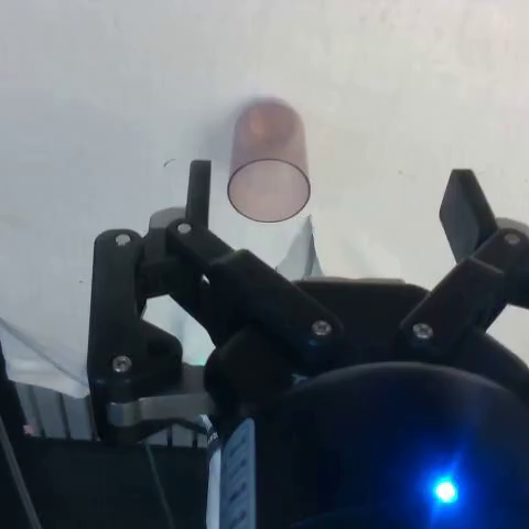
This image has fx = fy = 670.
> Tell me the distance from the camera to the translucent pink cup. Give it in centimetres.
52.9 cm
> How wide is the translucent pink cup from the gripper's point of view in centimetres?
6.2 cm
